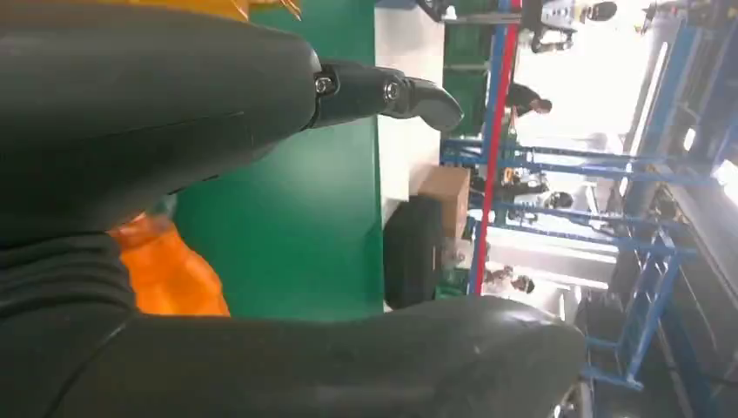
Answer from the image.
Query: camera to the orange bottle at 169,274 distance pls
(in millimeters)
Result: roughly 260 millimeters
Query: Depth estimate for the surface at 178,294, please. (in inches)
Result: roughly 10.4 inches
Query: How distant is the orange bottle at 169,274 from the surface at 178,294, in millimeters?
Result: roughly 16 millimeters
